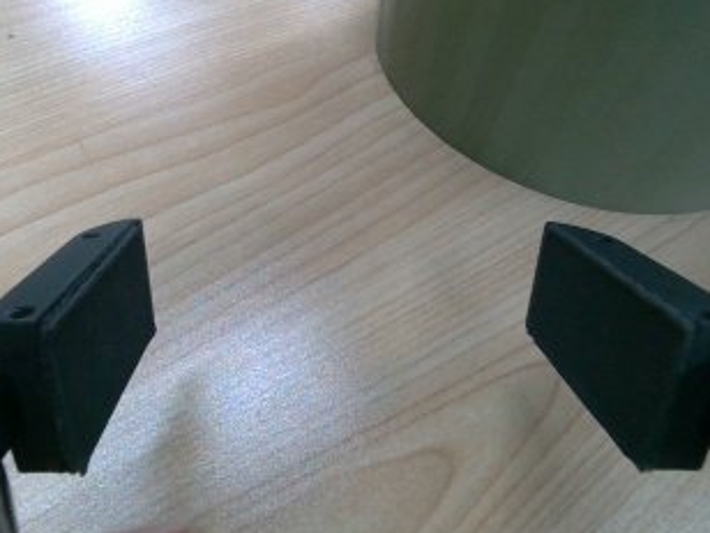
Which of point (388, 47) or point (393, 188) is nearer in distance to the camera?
point (393, 188)

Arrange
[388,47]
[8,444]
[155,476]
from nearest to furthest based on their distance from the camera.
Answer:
[8,444]
[155,476]
[388,47]

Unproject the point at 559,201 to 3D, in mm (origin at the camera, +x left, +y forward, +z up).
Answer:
(-66, 168, 21)

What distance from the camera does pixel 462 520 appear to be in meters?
0.113

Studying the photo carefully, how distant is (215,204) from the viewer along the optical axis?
15.0cm

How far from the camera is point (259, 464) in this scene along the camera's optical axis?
0.373 feet

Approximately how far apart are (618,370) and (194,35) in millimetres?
186

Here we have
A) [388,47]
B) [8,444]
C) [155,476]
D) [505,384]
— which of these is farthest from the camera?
[388,47]

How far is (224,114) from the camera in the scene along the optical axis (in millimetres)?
171

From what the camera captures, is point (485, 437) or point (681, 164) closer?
point (485, 437)

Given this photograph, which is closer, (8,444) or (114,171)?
(8,444)

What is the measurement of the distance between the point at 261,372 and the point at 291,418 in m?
0.014

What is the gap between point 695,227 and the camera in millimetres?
168

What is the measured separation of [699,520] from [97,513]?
0.135 meters

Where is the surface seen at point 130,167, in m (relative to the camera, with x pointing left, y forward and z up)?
(0.072, 0.154, 0.032)

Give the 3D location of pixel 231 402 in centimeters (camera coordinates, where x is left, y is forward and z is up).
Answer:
(3.0, 12.0, -3.3)

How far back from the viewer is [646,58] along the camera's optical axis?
0.124 meters

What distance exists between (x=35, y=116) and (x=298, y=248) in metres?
0.103

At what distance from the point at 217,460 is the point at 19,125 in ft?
0.427

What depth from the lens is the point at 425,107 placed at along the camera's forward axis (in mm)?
175

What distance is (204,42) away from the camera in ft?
0.625

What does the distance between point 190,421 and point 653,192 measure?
0.489 feet

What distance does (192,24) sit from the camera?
0.196m
